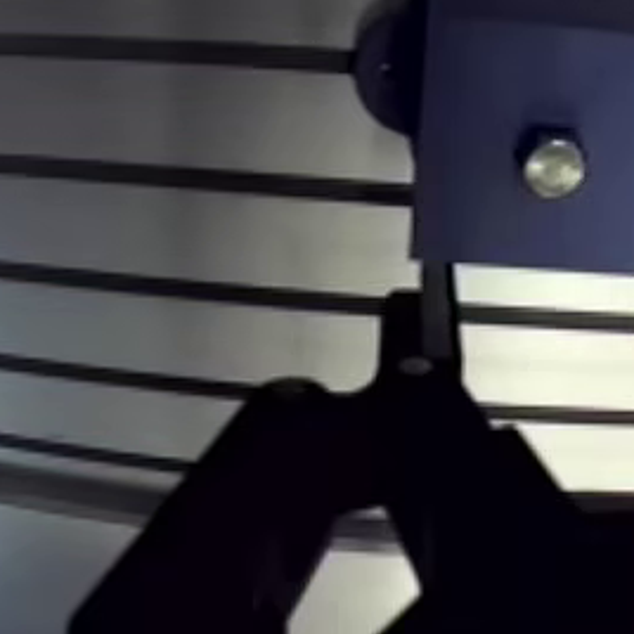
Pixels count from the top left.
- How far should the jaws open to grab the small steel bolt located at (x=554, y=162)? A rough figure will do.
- 17 millimeters
